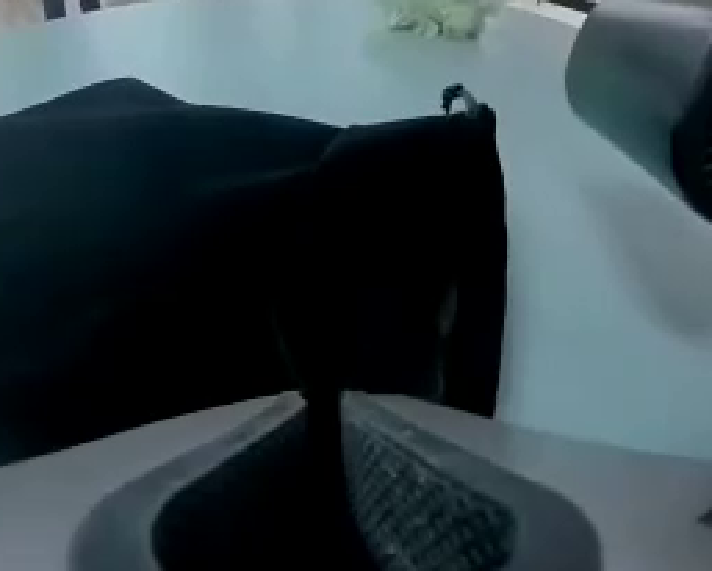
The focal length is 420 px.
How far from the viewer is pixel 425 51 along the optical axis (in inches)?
15.53

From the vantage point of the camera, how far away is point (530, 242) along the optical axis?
7.79 inches

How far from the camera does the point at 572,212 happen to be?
0.725 feet

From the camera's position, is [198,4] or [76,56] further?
[198,4]

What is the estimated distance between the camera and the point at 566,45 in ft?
1.662

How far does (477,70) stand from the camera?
0.371m

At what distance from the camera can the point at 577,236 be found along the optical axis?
206 mm

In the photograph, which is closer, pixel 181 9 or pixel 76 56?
pixel 76 56

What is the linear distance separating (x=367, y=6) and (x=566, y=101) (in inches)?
13.76

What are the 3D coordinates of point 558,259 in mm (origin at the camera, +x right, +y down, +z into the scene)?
(97, -10, 193)

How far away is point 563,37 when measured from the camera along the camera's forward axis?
541mm

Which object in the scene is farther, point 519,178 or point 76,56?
point 76,56

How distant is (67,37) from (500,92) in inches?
18.57

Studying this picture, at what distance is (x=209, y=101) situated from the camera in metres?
0.265

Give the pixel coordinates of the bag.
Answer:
[148,253]

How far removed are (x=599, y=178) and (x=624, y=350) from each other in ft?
0.465

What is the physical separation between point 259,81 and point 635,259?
285 millimetres

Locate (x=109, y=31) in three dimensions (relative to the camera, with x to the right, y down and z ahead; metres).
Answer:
(-0.284, -0.282, 0.370)
